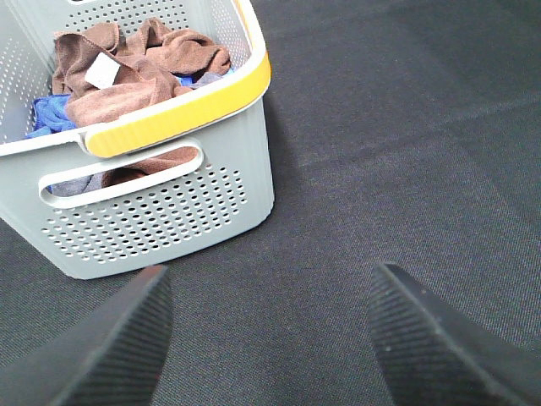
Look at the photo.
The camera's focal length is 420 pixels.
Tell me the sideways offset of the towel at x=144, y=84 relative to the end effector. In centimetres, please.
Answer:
It comes to 12.9 centimetres to the left.
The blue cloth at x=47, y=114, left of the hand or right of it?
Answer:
From what I can see, left.
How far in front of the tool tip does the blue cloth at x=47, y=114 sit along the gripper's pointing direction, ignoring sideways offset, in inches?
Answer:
14.8 inches ahead.
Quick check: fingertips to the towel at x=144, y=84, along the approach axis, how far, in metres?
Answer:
About 0.360 metres, forward only.
